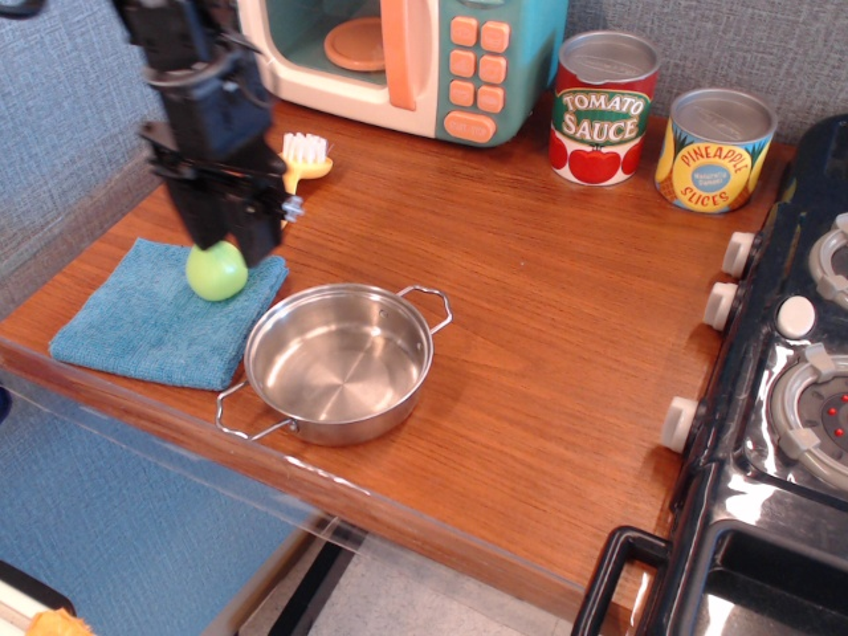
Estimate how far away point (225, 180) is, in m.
0.420
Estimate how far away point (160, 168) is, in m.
0.430
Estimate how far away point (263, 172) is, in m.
0.390
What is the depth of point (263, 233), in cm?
43.4
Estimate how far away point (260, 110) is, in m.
0.415
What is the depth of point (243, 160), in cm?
39.8
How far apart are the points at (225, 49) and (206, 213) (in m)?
0.096
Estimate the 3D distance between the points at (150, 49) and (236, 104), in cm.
4.8
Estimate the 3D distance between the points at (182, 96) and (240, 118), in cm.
3.3
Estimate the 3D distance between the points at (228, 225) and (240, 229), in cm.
5.3
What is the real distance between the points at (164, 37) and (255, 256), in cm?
11.8
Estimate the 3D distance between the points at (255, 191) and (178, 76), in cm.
6.5
